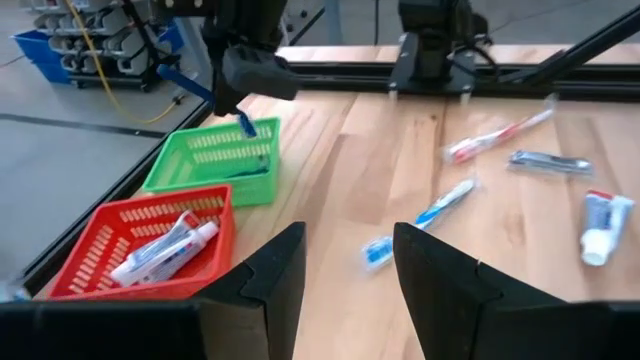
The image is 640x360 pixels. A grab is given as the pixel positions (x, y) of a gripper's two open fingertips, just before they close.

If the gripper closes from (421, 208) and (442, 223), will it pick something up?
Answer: Yes

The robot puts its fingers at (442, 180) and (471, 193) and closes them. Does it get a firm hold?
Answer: No

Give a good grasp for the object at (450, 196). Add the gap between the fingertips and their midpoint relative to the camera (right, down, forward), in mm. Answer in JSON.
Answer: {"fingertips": [[416, 205], [448, 226]], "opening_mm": 41, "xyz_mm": [116, 34, 343]}

